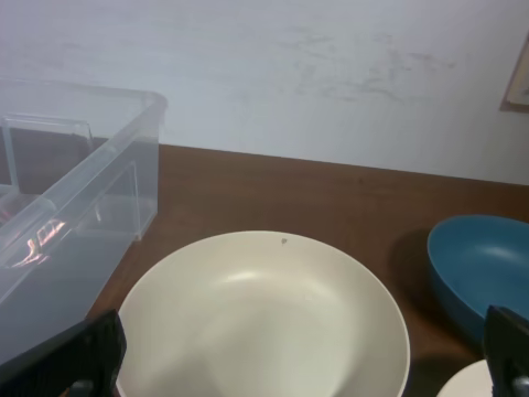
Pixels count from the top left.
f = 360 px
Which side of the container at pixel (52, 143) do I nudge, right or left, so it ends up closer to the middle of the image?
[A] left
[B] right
[A]
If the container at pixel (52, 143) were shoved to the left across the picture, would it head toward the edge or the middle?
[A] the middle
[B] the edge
[B]
